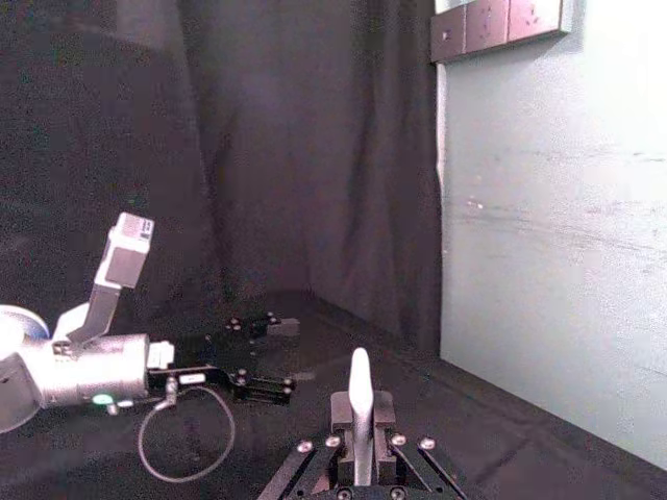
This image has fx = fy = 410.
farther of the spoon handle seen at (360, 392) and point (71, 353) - Point (71, 353)
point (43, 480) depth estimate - 41.1 cm
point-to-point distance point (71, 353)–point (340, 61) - 71.3 cm
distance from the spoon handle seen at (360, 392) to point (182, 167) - 71.7 cm
